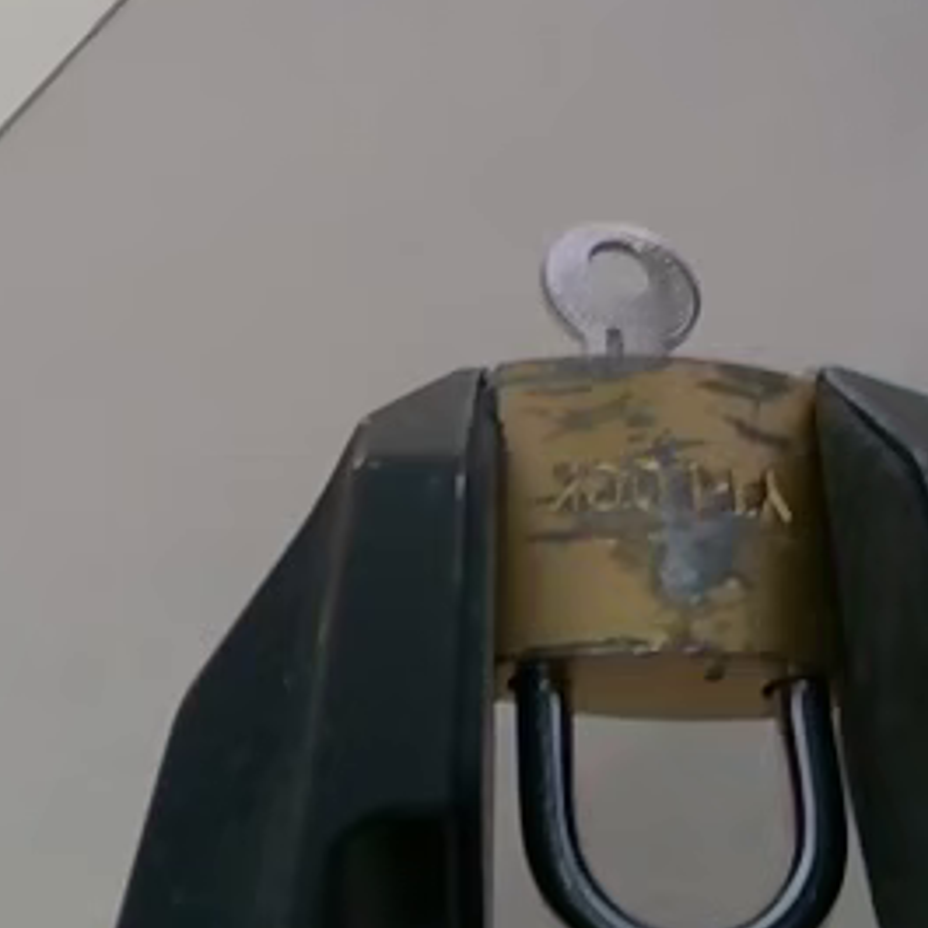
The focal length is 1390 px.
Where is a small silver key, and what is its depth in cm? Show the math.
Position in the image: (618, 323)
Opposite edges: (544, 290), (698, 290)
Size in pixels = 698 - 544 = 154 px
Physical size ~ 1.3 cm
Distance from the camera = focal length * physical size / size in pixels = 1390 * 1.3 / 154 = 11.7 cm
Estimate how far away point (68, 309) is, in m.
0.237
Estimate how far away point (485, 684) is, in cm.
6.5
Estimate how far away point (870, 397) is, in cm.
9.3
